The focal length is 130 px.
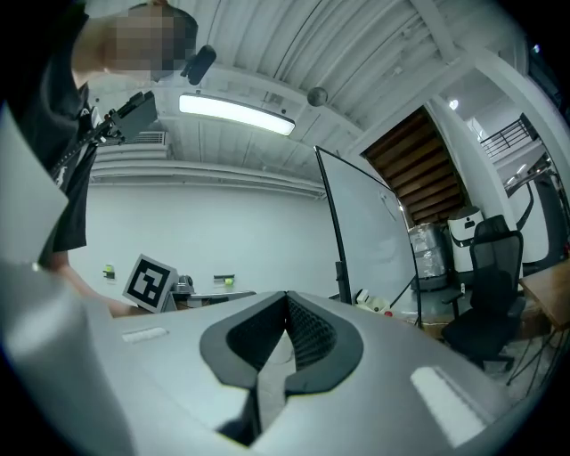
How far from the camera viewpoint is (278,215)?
2.390 metres

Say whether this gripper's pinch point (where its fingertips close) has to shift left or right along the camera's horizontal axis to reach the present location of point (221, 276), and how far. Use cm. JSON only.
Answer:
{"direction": "left", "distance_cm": 86.0}

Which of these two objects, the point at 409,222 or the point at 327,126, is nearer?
the point at 327,126

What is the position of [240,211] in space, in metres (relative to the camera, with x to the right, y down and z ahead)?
(-0.751, -0.254, 2.125)

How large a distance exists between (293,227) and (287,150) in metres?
1.308

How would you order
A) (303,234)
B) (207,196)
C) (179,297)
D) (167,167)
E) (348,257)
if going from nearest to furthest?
(179,297)
(348,257)
(167,167)
(207,196)
(303,234)

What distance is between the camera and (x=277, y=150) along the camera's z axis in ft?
6.333

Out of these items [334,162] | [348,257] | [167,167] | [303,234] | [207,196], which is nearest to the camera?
[348,257]

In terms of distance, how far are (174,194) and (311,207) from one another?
2533 millimetres

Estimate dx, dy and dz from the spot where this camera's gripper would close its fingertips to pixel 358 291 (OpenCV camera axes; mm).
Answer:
(278, 189, 334)

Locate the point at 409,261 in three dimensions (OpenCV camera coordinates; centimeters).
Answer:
(102.3, 28.6, 87.0)

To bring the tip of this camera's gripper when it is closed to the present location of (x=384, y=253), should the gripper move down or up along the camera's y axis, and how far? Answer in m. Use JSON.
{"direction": "down", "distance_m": 0.092}

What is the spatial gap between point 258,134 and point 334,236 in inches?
93.32

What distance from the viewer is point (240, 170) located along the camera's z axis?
1787 mm

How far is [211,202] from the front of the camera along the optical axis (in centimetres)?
197.6

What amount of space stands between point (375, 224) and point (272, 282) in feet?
5.530

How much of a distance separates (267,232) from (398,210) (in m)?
1.797

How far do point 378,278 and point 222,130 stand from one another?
2.153 m

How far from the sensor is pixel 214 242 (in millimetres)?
1804

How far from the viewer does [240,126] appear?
123.4cm

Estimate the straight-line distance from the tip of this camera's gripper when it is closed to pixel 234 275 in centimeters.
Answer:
191.4

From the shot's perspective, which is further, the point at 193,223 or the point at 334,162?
the point at 193,223

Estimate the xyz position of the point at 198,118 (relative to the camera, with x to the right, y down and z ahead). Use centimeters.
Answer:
(-92.8, -114.4, 104.2)

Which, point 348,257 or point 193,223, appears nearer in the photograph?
point 348,257

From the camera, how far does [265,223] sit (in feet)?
7.354

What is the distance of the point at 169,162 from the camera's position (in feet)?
4.418

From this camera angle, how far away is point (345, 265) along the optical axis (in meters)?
0.446
